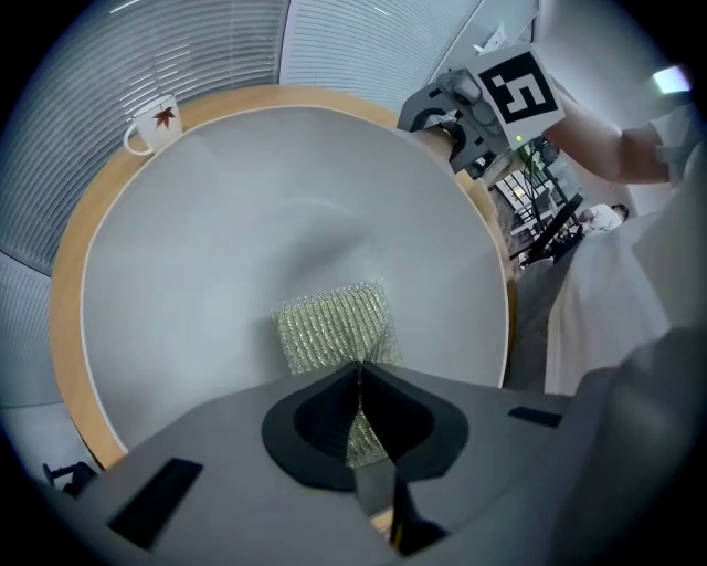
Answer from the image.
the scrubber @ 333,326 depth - 11.7cm
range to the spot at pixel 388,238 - 17.4cm
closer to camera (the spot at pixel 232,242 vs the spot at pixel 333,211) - The spot at pixel 232,242
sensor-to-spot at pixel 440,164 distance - 13.1cm
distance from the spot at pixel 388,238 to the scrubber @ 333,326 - 11.0cm
